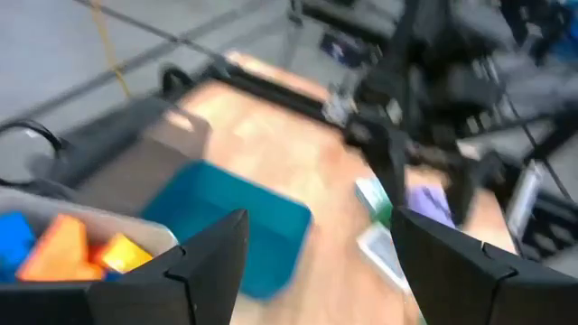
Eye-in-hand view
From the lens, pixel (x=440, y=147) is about 0.31 meters away.
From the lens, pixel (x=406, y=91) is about 0.34 meters away.
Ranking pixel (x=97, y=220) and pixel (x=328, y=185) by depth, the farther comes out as pixel (x=328, y=185).
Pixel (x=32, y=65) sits 1.84 meters from the camera.
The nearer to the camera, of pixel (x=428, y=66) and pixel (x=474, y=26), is pixel (x=474, y=26).
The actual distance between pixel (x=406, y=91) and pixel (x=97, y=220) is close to 0.37 meters.
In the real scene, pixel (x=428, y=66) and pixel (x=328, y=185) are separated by 0.27 meters, point to point.
